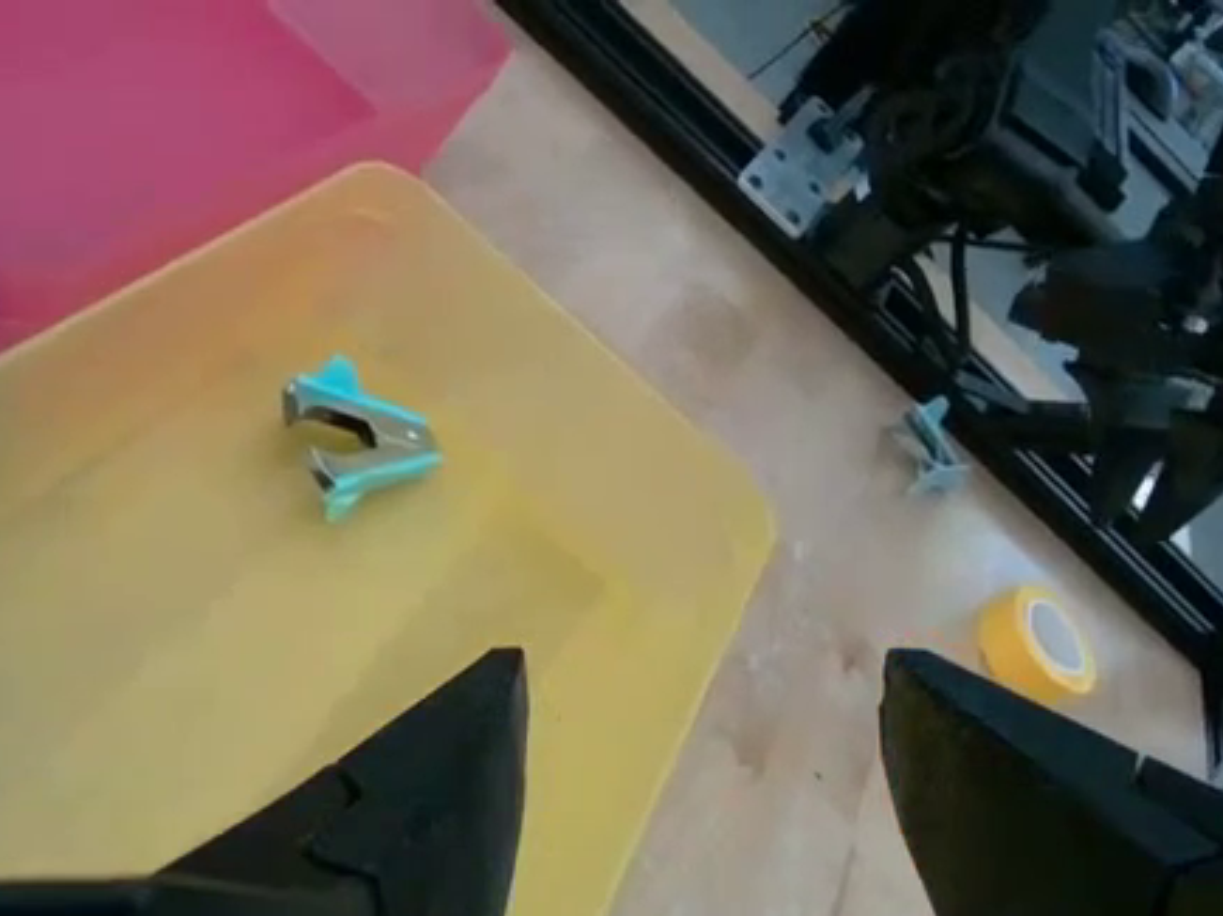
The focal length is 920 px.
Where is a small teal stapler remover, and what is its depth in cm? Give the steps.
Position in the image: (328, 398)
Edges: (325, 365), (385, 486)
Size in pixels = √((385 - 325)² + (486 - 365)²) = 135 px
Actual size ≈ 4.3 cm
Distance = focal length × actual size / size in pixels = 920 × 4.3 / 135 = 29.3 cm
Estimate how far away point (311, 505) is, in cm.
29.6
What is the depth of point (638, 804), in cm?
23.4
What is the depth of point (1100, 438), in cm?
41.4
